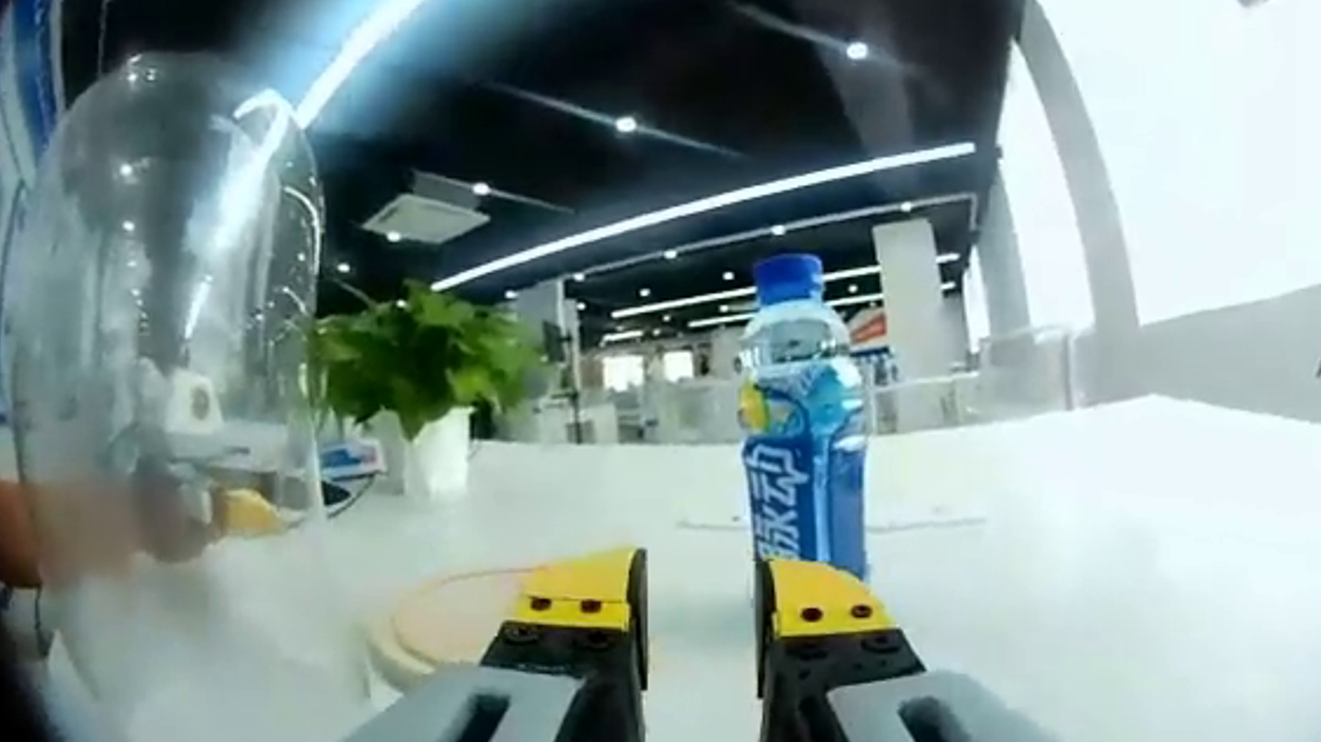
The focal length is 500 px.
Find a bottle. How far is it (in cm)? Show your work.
Location: (803, 381)
Edge pixels: (740, 418), (862, 416)
Span in pixels = sqrt((862 - 740)^2 + (418 - 416)^2) = 122 px
True span ≈ 6.4 cm
Depth = focal length * true span / span in pixels = 500 * 6.4 / 122 = 26.2 cm
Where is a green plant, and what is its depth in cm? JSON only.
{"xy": [421, 355], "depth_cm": 58.7}
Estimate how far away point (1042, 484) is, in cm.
40.7
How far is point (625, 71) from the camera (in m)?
2.88
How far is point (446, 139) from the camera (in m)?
3.16
